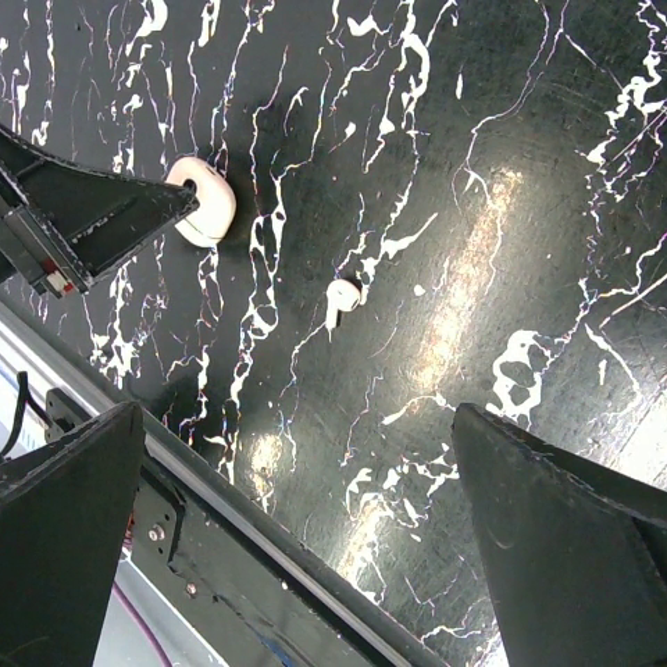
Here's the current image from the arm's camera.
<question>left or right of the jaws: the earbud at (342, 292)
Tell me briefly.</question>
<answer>right</answer>
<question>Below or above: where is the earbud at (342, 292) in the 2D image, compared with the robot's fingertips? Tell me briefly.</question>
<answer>The earbud at (342, 292) appears above the robot's fingertips in the 2D image.</answer>
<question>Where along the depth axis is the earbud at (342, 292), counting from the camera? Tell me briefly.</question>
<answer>The earbud at (342, 292) sits about 29.2 centimetres away.</answer>
